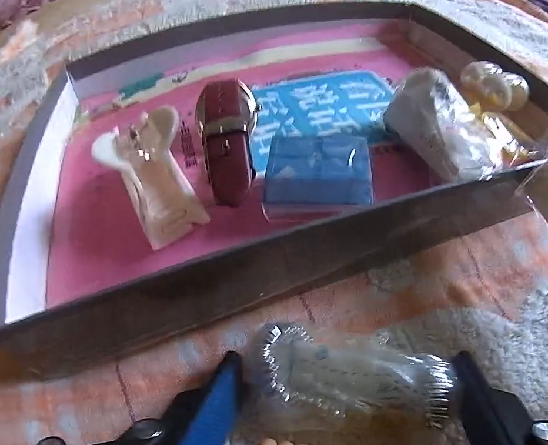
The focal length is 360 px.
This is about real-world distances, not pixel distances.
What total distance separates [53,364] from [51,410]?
0.064ft

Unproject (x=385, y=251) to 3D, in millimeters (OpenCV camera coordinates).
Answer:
(42, 11, 132)

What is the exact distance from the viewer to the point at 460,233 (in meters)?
0.143

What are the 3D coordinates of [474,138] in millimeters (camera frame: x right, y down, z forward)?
(88, -41, 144)

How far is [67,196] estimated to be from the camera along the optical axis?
0.598ft

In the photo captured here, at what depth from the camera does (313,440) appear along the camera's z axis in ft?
0.323

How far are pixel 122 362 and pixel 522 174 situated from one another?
17.3 cm

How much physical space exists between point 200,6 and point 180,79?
0.775 ft

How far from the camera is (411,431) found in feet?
0.312

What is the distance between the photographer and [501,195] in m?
0.128

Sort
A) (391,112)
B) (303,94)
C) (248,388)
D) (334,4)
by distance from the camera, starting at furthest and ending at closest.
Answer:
(334,4) > (303,94) > (391,112) > (248,388)

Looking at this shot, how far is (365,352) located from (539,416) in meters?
0.079

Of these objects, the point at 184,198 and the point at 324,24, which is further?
the point at 324,24

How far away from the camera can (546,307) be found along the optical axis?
12.3cm

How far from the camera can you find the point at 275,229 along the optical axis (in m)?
0.153

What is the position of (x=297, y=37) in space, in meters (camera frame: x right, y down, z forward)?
(0.013, -0.155, 0.276)

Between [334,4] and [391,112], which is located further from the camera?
[334,4]

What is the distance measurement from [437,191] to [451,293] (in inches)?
1.87

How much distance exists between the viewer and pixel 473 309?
127 mm

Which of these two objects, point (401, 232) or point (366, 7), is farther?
point (366, 7)

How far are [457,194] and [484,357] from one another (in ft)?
0.210

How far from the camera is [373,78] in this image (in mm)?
231

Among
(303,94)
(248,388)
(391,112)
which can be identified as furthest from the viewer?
(303,94)
